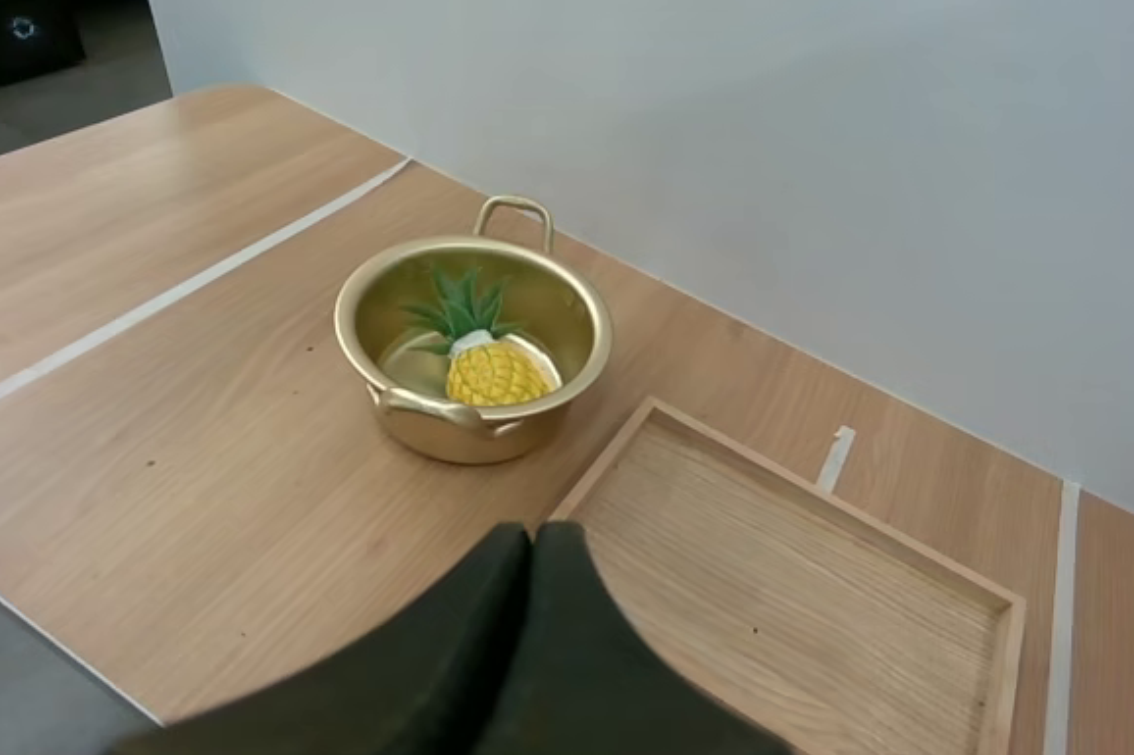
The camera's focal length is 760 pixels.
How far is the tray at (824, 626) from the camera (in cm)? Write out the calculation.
Physical size: about 26.0 cm
Opposite edges: (561, 504), (1006, 748)
Apparent size = sqrt((1006 - 561)^2 + (748 - 504)^2) = 508 px
Distance from the camera = focal length * physical size / apparent size = 760 * 26.0 / 508 = 38.9 cm
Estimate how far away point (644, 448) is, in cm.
49.5
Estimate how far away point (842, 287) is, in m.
0.57
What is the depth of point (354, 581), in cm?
39.9
